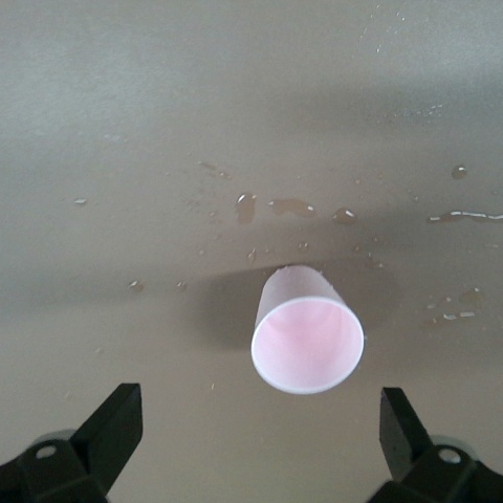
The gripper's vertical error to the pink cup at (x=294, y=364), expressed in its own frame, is 3 centimeters down.
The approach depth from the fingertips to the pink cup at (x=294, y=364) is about 14 centimeters.
